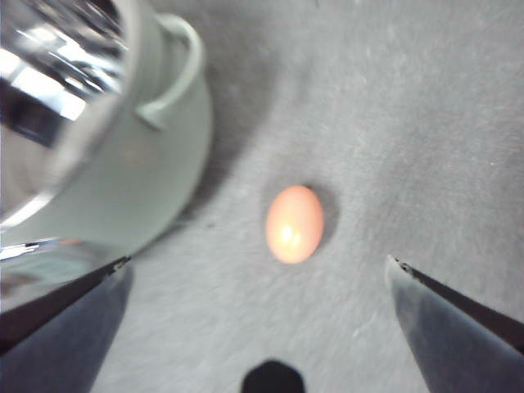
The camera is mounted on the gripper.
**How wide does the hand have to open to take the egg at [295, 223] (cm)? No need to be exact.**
Maybe 4 cm.

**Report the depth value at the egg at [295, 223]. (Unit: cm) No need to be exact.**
Close to 27 cm.

